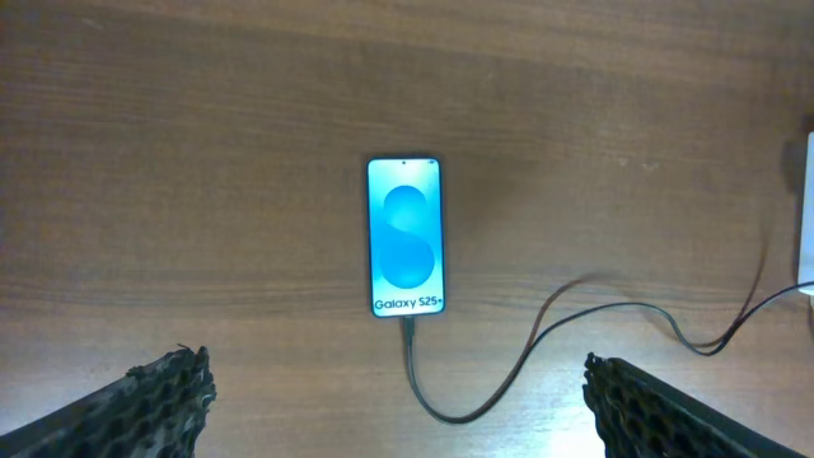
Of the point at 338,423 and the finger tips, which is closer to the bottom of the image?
The point at 338,423
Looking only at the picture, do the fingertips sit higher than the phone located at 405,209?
No
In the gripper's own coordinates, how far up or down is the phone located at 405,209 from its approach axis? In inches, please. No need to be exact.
4 in down
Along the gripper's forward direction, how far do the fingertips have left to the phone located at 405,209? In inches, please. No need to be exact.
Around 12 in
